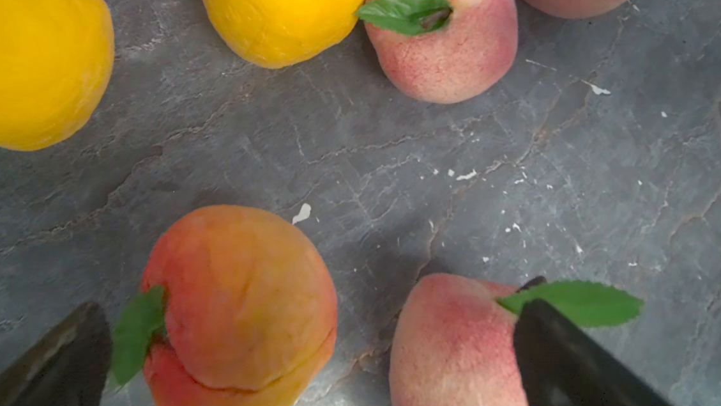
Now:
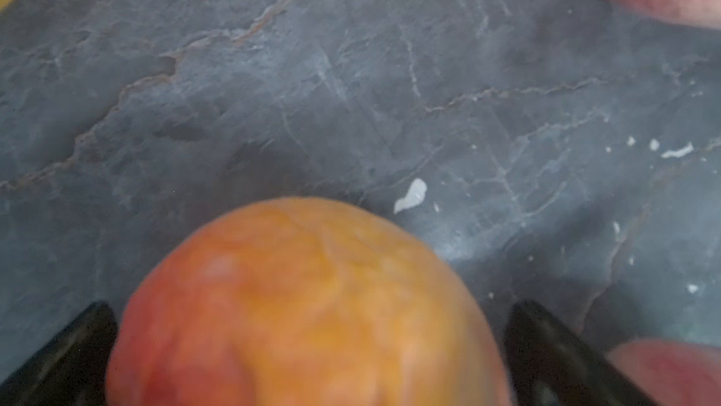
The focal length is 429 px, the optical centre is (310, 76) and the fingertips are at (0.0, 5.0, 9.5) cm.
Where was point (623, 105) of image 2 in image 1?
[428, 151]
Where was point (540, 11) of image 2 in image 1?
[373, 101]
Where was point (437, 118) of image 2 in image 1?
[315, 167]
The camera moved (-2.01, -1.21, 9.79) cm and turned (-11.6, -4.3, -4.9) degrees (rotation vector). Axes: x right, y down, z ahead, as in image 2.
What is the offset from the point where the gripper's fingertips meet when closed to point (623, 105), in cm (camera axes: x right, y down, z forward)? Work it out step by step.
Match in image 1: (428, 151)
Lens distortion: small
With the camera's turn undone = (428, 151) rotated by (11.6, 4.3, 4.9) degrees = (458, 75)
Parallax in x = 458 - 623 = -165 px
Pixels from centre = 458 - 310 = 148 px
Depth = (focal length * move right - pixels from centre * move ahead) / parallax = (429 * (-2.01) - 148 * 9.79) / (-165) = (-862.29 - 1448.92) / (-165) = -2311.21 / (-165) = 14.0 cm
Right of the camera = (x - centre x) * depth / focal length = (623 - 310) * 14.0 / 429 = 10.2 cm
Down from the camera = (y - centre y) * depth / focal length = (105 - 76) * 14.0 / 429 = 0.9 cm
Offset = (right, down, depth) - fingertips = (10.2, 0.9, 14.0) - (0.0, 5.0, 9.5) = (10.2, -4.1, 4.5) cm
Would closing now pinch that exact spot? no
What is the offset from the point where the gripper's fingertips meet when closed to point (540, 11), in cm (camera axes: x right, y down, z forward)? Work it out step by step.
Match in image 1: (373, 101)
Lens distortion: small
With the camera's turn undone = (373, 101) rotated by (11.6, 4.3, 4.9) degrees = (408, 20)
Parallax in x = 408 - 540 = -132 px
Pixels from centre = 408 - 310 = 98 px
Depth = (focal length * move right - pixels from centre * move ahead) / parallax = (429 * (-2.01) - 98 * 9.79) / (-132) = (-862.29 - 959.42) / (-132) = -1821.71 / (-132) = 13.8 cm
Right of the camera = (x - centre x) * depth / focal length = (540 - 310) * 13.8 / 429 = 7.4 cm
Down from the camera = (y - centre y) * depth / focal length = (11 - 76) * 13.8 / 429 = -2.1 cm
Offset = (right, down, depth) - fingertips = (7.4, -2.1, 13.8) - (0.0, 5.0, 9.5) = (7.4, -7.1, 4.3) cm
Would closing now pinch that exact spot? no
